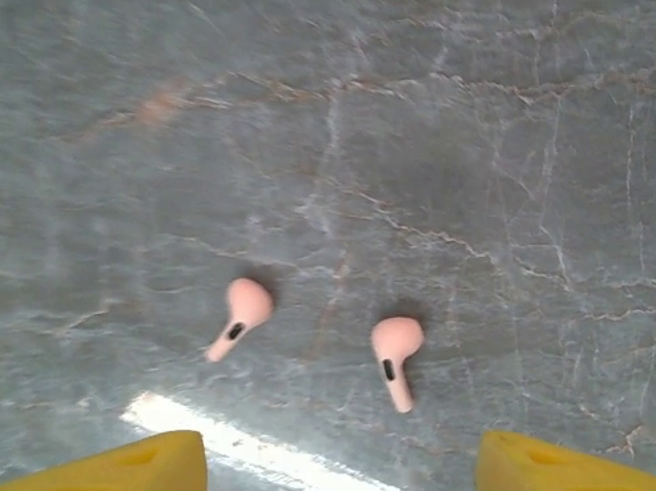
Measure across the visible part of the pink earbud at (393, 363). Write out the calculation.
Actual span ≈ 2.4 cm
Edge pixels: (389, 391), (400, 317)
Span in the image = √((400 − 389)² + (391 − 317)²) = 75 px
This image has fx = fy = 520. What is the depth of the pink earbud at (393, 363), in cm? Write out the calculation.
Depth = focal length × actual span ÷ span in the image = 520 × 2.4 ÷ 75 = 16.6 cm
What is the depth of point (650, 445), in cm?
16.7
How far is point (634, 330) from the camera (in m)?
0.164
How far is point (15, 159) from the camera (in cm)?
18.9
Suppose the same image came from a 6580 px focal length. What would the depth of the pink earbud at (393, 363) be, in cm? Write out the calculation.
Depth = focal length × actual span ÷ span in the image = 6580 × 2.4 ÷ 75 = 210.6 cm
